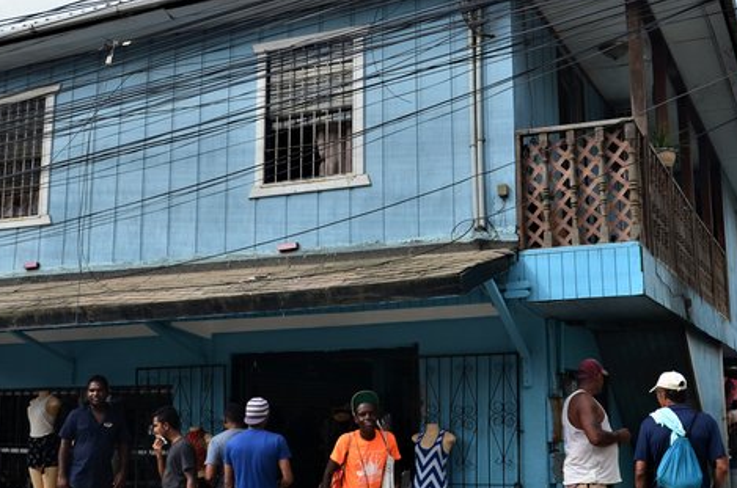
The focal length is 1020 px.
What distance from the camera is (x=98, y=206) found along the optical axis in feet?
39.3

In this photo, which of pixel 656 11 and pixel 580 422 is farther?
pixel 656 11

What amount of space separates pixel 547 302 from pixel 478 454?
5.50 feet

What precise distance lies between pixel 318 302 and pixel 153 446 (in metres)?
3.36

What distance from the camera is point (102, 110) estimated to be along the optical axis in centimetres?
1214

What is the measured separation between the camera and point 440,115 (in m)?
10.0

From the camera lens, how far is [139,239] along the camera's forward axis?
11650 mm

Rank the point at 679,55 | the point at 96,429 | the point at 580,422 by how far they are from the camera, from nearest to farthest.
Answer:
the point at 580,422 → the point at 96,429 → the point at 679,55

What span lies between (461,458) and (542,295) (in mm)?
1848

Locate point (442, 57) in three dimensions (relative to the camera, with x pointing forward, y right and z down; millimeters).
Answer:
(9990, 730, -1844)

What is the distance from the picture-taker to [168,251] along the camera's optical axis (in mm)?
11409

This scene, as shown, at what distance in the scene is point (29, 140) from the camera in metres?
12.7

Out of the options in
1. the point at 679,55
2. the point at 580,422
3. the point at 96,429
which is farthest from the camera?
the point at 679,55

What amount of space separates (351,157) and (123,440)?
3600 mm

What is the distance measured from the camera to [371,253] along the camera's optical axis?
1010 centimetres

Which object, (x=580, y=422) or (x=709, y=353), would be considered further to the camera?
(x=709, y=353)

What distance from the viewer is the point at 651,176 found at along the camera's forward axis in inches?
376

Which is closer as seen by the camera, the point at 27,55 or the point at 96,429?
the point at 96,429

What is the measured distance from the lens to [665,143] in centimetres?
1062

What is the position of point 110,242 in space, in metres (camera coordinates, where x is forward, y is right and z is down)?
(11.86, -2.92, -0.02)

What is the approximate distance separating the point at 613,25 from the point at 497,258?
355 centimetres

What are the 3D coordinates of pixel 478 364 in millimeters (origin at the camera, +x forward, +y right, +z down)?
(9722, 1057, 1161)

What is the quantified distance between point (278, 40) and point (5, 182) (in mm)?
4198
